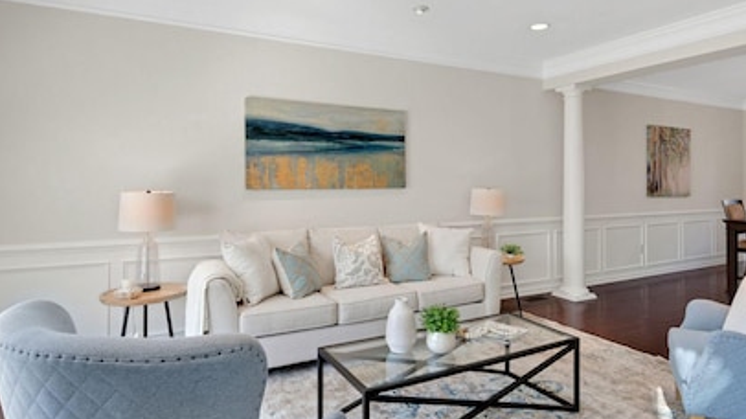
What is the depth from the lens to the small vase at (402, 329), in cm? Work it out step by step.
Edge pixels: (401, 296), (400, 355)
True size across the view ~ 29.5 cm
Size in pixels = sqrt((401 - 400)**2 + (355 - 296)**2) = 59 px
Focal length ~ 490 px
Distance = focal length * true size / size in pixels = 490 * 29.5 / 59 = 245.0 cm
